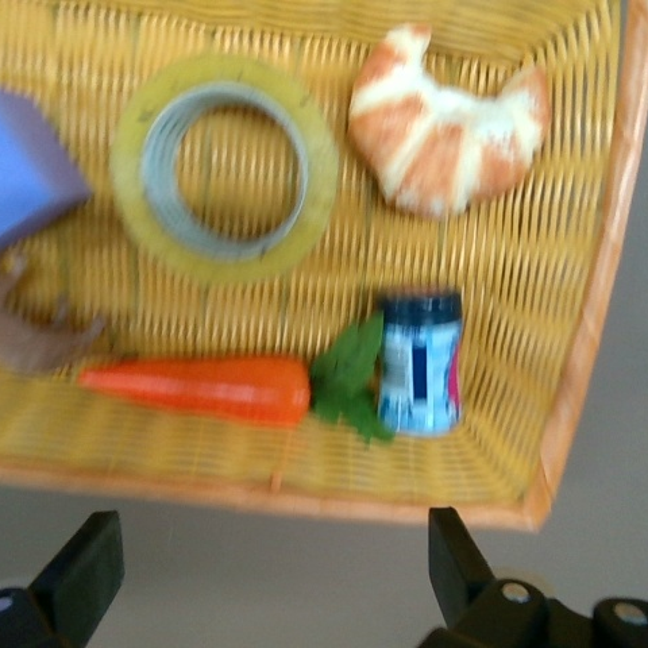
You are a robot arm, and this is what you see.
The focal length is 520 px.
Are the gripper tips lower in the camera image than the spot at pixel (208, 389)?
Yes
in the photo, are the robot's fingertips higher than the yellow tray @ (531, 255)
No
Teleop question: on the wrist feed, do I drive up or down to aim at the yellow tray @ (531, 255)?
Up
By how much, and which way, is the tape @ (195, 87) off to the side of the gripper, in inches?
Left by 1.7 in
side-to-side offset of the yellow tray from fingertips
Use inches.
Right by 5.3 in
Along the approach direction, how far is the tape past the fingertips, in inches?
4.0 in
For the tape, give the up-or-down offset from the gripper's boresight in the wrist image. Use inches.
Up by 6.4 in
